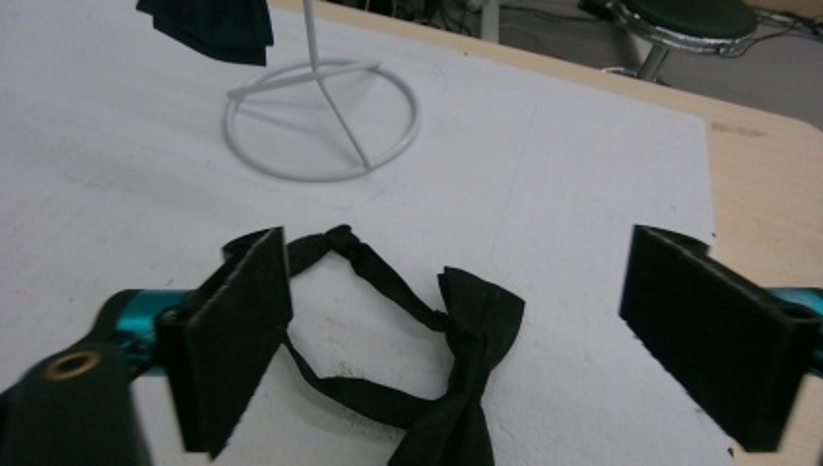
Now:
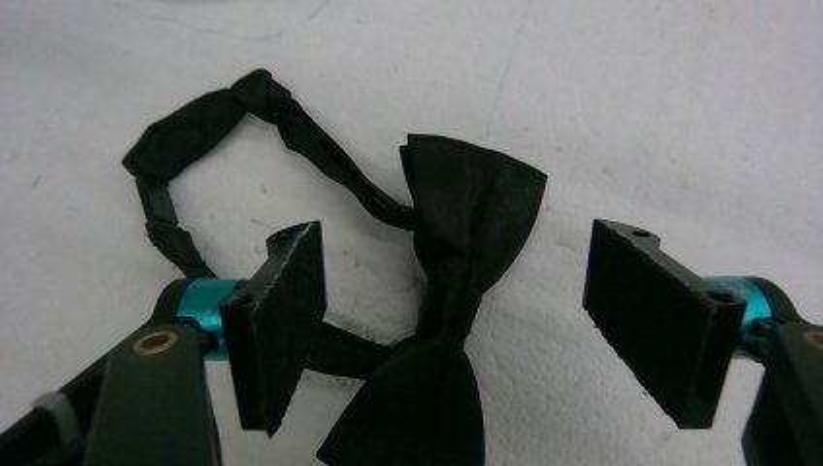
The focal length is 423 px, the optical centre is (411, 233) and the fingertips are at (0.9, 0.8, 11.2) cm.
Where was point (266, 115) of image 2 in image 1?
[345, 252]
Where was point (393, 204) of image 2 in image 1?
[431, 309]
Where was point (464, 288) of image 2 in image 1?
[481, 361]
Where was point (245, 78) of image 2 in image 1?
[335, 229]
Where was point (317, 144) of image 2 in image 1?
[380, 270]
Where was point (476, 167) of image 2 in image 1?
[483, 290]
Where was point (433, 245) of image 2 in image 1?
[459, 333]
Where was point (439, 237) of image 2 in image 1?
[463, 329]
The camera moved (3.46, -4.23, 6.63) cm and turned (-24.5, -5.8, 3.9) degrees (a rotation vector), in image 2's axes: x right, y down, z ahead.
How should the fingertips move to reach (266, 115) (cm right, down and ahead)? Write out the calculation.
Match in image 1: (345, 252)
Lens distortion: small
With the camera's turn undone = (345, 252) rotated by (24.5, 5.8, -3.9) degrees = (381, 67)
Parallax in x = 381 − 266 = 115 px
Pixels from centre = 381 − 411 = -30 px
Depth = (focal length × move right − pixels from centre × move ahead) / parallax = (423 × 3.46 − (-30) × 6.63) / 115 = (1463.58 − (-198.9)) / 115 = 1662.48 / 115 = 14.5 cm
Right of the camera = (x − centre x) × depth / focal length = (266 − 411) × 14.5 / 423 = -5.0 cm
Down from the camera = (y − centre y) × depth / focal length = (115 − 233) × 14.5 / 423 = -4.0 cm
From the fingertips = (right, down, depth) − fingertips = (-5.0, -4.0, 14.5) − (0.9, 0.8, 11.2) = (-5.9, -4.8, 3.3) cm
If I closed now, would that point be between the fingertips? no
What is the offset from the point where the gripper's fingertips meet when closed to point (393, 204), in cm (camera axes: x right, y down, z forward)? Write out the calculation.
Match in image 1: (431, 309)
Lens distortion: small
With the camera's turn undone = (431, 309) rotated by (24.5, 5.8, -3.9) degrees = (475, 122)
Parallax in x = 475 − 393 = 82 px
Pixels from centre = 475 − 411 = 64 px
Depth = (focal length × move right − pixels from centre × move ahead) / parallax = (423 × 3.46 − 64 × 6.63) / 82 = (1463.58 − 424.32) / 82 = 1039.26 / 82 = 12.7 cm
Right of the camera = (x − centre x) × depth / focal length = (393 − 411) × 12.7 / 423 = -0.5 cm
Down from the camera = (y − centre y) × depth / focal length = (204 − 233) × 12.7 / 423 = -0.9 cm
From the fingertips = (right, down, depth) − fingertips = (-0.5, -0.9, 12.7) − (0.9, 0.8, 11.2) = (-1.4, -1.7, 1.5) cm
If I closed now, would that point be between the fingertips? no
